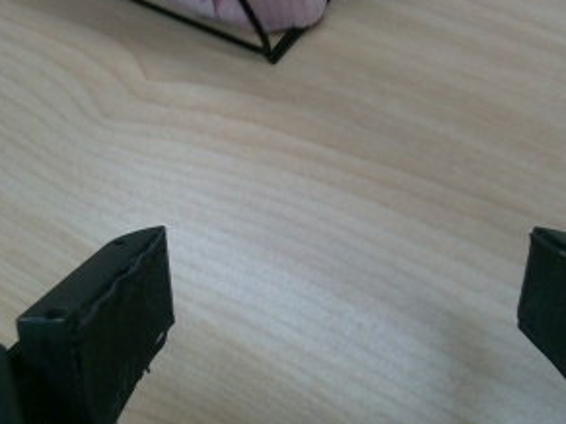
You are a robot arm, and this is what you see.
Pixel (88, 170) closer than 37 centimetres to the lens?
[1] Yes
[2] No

1

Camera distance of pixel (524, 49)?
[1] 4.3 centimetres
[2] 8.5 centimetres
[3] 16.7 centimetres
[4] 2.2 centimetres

3

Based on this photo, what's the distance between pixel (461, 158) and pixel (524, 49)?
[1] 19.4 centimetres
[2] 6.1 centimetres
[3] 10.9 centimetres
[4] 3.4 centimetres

2

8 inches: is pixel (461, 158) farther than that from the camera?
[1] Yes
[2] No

2

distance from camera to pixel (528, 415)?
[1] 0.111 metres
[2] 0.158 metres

1

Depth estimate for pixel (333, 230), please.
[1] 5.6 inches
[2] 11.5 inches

1

